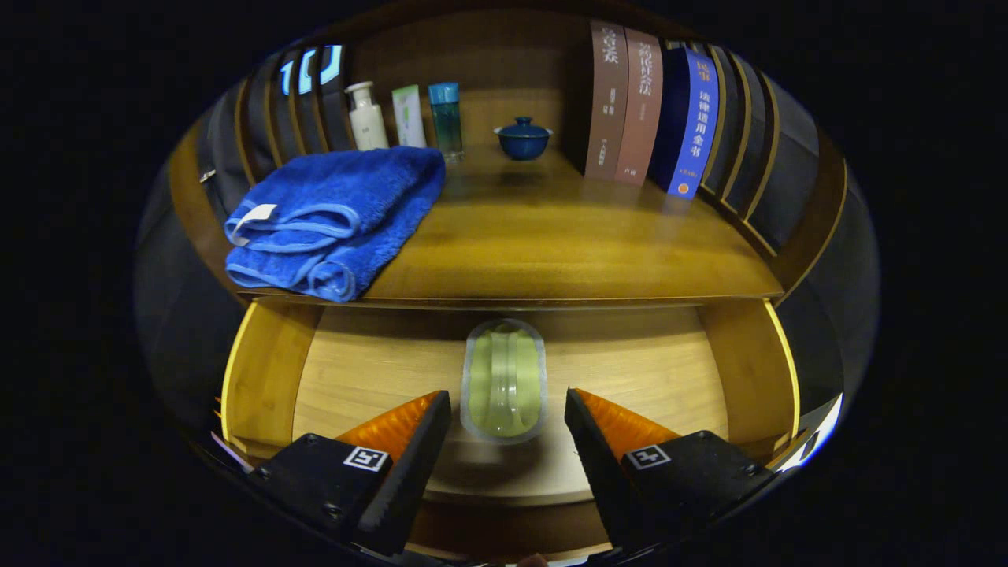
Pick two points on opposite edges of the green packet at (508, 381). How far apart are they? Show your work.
Actual span ≈ 7.6 cm
Edge pixels: (461, 381), (546, 381)
Span in the image = 546 - 461 = 85 px
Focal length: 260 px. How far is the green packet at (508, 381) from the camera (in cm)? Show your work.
Depth = focal length * actual span / span in the image = 260 * 7.6 / 85 = 23.2 cm
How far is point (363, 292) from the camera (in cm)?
14.5
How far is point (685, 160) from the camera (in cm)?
19.9
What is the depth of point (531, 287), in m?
0.15
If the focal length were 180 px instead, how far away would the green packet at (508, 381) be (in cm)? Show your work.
Depth = focal length * actual span / span in the image = 180 * 7.6 / 85 = 16.1 cm
